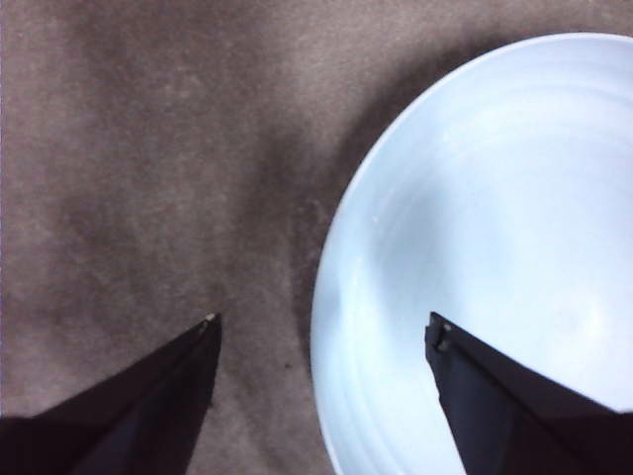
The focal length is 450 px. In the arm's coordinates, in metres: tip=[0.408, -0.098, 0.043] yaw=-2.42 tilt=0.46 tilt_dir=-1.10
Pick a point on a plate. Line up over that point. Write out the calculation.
Plate: pixel (485, 215)
Spot straight below the gripper: (317, 322)
Gap right in the image ≈ 0.064 m
Gap up in the image ≈ 0.038 m
Image right, in the arm's axes = (cos(yaw), sin(yaw)) = (cos(-2.42), sin(-2.42)) = (-0.751, -0.661)
Image up, in the arm's axes = (-sin(yaw), cos(yaw)) = (0.661, -0.751)
Move = gap right * image right + gap up * image up = 0.064 * (-0.751, -0.661) + 0.038 * (0.661, -0.751) = (-0.023, -0.071) m
Goal = tip + move = (0.408, -0.098) + (-0.023, -0.071) = (0.385, -0.169) m
Length of the move = sqrt((-0.023)^2 + (-0.071)^2) = 0.075 m
Lined up already (within 0.02 m)? 0.075 >= 0.02, so no
